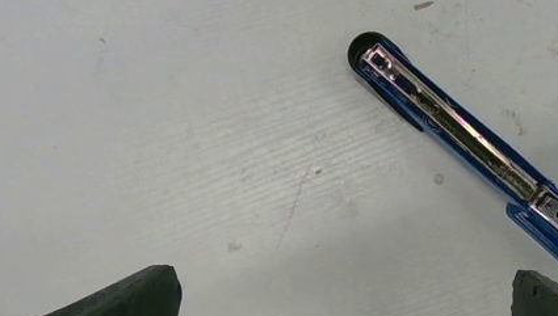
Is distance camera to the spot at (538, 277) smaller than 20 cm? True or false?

true

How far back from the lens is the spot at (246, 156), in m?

0.370 m

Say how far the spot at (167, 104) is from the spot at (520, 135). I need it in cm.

22.6 cm

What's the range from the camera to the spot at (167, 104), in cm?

37.9 cm

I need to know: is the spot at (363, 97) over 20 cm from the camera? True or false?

true

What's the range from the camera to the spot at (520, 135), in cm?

34.7 cm

